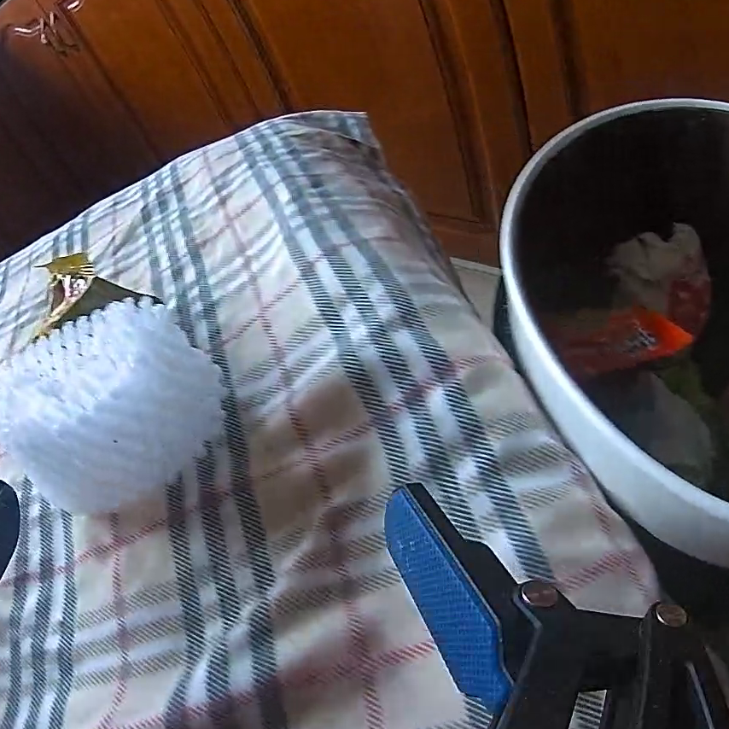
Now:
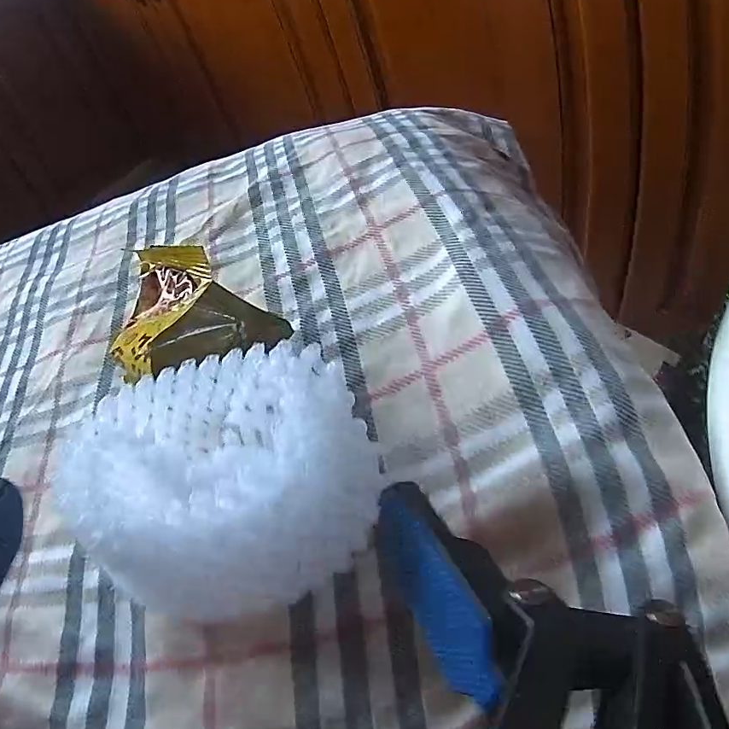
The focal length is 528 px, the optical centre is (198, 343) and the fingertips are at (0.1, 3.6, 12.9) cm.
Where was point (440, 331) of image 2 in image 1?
[272, 284]
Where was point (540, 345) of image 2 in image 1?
[338, 274]
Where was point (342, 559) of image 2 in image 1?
[197, 447]
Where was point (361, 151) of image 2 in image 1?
[225, 162]
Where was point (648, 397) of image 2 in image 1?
[435, 295]
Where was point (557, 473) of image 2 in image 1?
[350, 361]
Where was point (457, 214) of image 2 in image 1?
[286, 195]
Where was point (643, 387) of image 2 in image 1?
[430, 289]
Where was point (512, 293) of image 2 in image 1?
[319, 243]
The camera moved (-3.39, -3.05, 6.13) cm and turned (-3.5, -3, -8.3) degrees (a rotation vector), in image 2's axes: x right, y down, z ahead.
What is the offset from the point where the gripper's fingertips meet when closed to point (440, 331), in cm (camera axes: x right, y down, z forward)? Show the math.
Match in image 1: (272, 284)
Lens distortion: too large to triangulate
Estimated depth ≈ 16.6 cm
Right of the camera ≈ 8.2 cm
Down from the camera ≈ -0.4 cm
Offset = (right, down, depth) - fingertips = (8.2, -0.4, 16.6) - (0.1, 3.6, 12.9) = (8.1, -4.0, 3.7) cm
Would the fingertips close on that exact spot? no
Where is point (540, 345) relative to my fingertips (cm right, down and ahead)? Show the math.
Match in image 1: (338, 274)
Lens distortion: too large to triangulate
Estimated depth ≈ 13.6 cm
Right of the camera ≈ 10.4 cm
Down from the camera ≈ 0.1 cm
Offset = (right, down, depth) - fingertips = (10.4, 0.1, 13.6) - (0.1, 3.6, 12.9) = (10.3, -3.5, 0.7) cm
Would the fingertips close on that exact spot? no
